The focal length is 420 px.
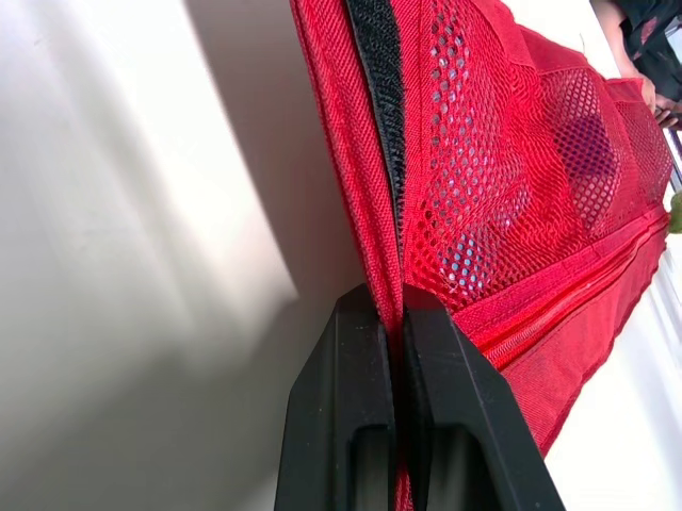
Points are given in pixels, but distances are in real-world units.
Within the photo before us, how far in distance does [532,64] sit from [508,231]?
98mm

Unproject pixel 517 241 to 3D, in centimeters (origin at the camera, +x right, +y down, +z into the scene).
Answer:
(5.6, -0.6, 13.7)

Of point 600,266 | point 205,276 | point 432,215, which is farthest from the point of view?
point 600,266

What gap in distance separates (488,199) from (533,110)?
0.08m

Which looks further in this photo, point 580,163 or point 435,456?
point 580,163

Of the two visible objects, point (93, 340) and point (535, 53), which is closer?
point (93, 340)

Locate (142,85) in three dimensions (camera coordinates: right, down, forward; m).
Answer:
(-0.041, -0.035, 0.083)

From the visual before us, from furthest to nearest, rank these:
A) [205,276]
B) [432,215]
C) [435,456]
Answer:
[432,215], [205,276], [435,456]

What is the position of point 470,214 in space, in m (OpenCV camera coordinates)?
(0.036, -0.013, 0.120)

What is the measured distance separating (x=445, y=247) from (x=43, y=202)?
88 mm

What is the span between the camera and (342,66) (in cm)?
7.4

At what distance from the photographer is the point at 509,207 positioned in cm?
14.0

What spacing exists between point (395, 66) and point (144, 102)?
1.98 inches

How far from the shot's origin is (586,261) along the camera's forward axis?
17.0cm

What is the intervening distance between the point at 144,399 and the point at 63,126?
0.05m

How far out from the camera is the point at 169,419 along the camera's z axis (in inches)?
2.82

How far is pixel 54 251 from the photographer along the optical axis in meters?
0.07

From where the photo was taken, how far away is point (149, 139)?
0.266 feet

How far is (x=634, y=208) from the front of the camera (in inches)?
8.69

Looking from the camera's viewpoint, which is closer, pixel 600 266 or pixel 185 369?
pixel 185 369

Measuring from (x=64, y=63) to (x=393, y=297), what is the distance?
0.237 ft

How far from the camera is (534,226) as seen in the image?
5.89 inches

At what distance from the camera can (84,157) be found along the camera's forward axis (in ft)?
0.24
